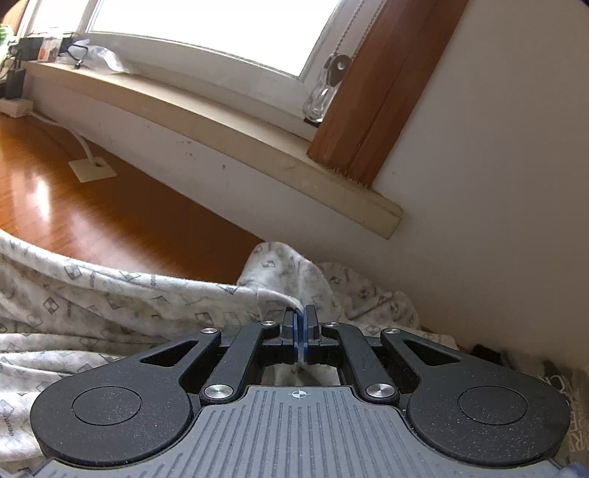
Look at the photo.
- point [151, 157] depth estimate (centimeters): 33.5
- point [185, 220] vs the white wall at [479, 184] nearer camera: white wall at [479, 184]
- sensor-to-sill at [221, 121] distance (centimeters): 26.7
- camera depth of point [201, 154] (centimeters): 31.5
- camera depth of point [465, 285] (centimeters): 29.5
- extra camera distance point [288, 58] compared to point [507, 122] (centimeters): 13.2
